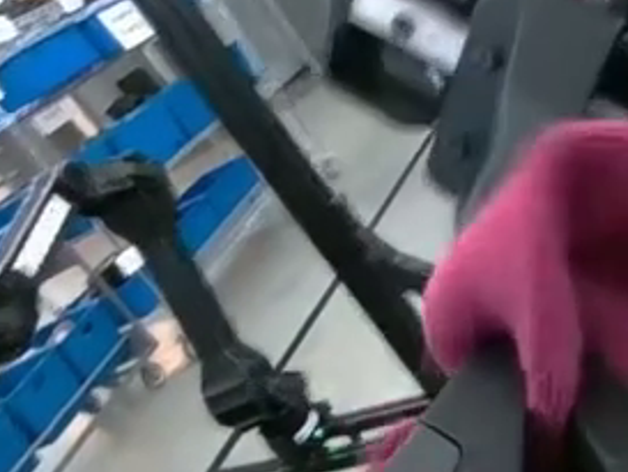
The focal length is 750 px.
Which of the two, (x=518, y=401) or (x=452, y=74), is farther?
(x=452, y=74)

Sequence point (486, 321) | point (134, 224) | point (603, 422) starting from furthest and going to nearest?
point (134, 224)
point (486, 321)
point (603, 422)

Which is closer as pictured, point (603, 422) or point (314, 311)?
point (603, 422)

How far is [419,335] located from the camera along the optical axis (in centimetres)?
68.8

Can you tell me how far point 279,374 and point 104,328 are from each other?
3.19 meters

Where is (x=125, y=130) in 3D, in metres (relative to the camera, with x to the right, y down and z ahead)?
(-0.925, -0.538, 4.037)

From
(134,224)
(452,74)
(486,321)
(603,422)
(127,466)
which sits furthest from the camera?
(127,466)

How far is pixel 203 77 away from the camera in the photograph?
2.022ft

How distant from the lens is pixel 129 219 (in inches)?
34.26

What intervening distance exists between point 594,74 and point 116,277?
397.3cm

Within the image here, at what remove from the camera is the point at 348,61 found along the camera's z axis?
7.78 inches

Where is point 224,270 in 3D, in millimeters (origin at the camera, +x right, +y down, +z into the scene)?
(-498, 204, 4575)

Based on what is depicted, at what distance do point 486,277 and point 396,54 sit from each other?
112 mm

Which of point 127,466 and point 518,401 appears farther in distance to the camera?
point 127,466

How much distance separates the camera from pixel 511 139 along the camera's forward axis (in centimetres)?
13.9

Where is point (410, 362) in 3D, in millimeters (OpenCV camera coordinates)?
(94, 121, 706)

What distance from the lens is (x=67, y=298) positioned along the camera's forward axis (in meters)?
4.12

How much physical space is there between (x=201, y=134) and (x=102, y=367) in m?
1.36

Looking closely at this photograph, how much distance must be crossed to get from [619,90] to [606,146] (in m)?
0.08

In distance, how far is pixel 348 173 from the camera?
486.7 cm

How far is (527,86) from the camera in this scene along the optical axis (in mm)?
141

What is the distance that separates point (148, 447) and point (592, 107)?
11.348 feet

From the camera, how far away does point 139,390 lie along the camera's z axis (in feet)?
13.18
